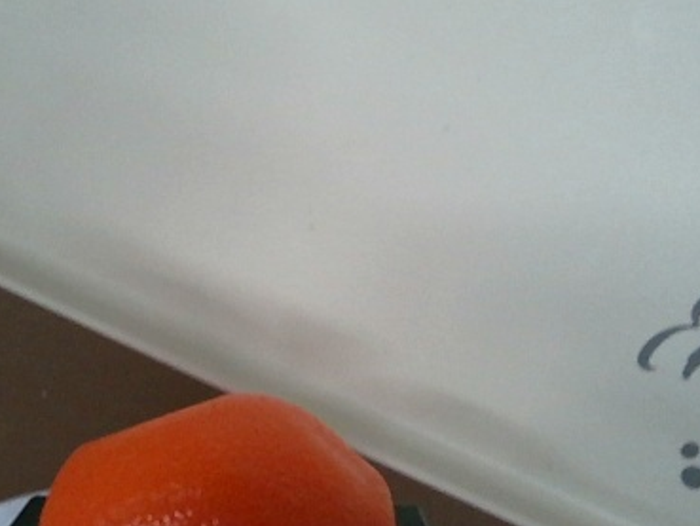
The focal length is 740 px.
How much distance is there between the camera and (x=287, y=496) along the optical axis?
0.417ft

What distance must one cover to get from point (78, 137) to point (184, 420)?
102 mm

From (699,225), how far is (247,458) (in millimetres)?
137

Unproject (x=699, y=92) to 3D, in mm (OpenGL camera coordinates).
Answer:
(86, 42, -192)

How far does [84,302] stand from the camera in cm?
21.0

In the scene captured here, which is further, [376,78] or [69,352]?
[69,352]

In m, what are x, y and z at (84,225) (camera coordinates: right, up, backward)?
(-0.077, 0.011, -0.206)

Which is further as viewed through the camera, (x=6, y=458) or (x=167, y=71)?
(x=6, y=458)

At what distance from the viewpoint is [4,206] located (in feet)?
0.67

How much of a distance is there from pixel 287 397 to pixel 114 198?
0.08 metres

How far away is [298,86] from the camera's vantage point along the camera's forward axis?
0.640 ft

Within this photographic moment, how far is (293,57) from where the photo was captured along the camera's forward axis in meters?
0.19

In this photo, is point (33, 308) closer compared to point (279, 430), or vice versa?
point (279, 430)

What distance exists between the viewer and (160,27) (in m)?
0.19

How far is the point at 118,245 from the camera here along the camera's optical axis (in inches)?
8.14

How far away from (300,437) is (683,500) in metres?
0.14

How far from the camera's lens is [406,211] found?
202 mm

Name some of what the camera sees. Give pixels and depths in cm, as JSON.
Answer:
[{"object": "glossy red-orange orange", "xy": [213, 521], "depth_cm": 12.1}]
